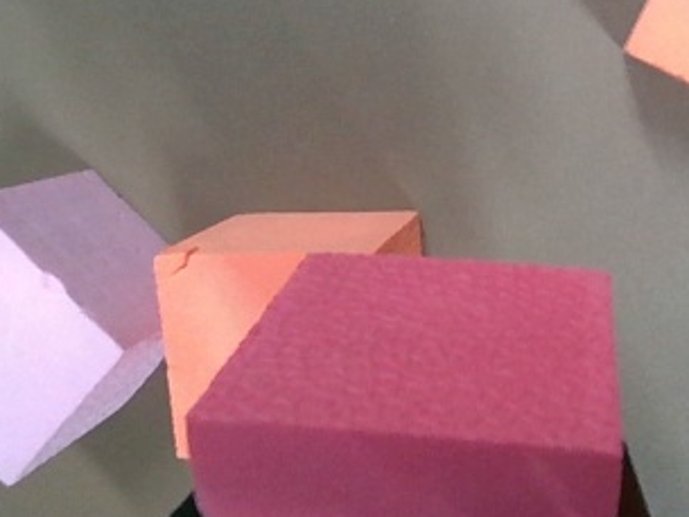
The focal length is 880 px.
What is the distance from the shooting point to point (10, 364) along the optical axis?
267 millimetres

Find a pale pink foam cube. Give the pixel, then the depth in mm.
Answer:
(1, 328), 265 mm

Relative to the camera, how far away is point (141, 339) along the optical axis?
0.265 metres

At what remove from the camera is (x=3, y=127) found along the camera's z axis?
1.047 ft

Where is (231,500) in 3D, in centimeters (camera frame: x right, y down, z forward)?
(-1.5, 3.3, 12.8)

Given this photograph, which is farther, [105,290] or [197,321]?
[105,290]

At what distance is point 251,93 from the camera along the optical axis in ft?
0.953

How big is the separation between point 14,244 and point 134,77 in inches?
2.89

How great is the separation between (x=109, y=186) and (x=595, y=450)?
235 millimetres

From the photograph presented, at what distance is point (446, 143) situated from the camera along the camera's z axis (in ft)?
0.904

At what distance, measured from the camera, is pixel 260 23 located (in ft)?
0.931

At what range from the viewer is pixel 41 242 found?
0.266 metres

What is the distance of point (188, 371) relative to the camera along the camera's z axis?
252 mm

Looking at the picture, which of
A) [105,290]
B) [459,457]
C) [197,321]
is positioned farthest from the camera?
[105,290]

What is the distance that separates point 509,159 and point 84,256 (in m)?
0.131

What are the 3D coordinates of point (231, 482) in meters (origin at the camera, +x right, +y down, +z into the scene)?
(-0.015, 0.030, 0.127)

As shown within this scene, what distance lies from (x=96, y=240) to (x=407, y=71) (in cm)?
10.9

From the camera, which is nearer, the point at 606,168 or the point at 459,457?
the point at 459,457

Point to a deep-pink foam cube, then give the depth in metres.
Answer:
(410, 461), 0.119 metres

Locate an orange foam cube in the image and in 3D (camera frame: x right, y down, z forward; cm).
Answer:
[217, 310], at (-3.3, 1.3, 24.5)
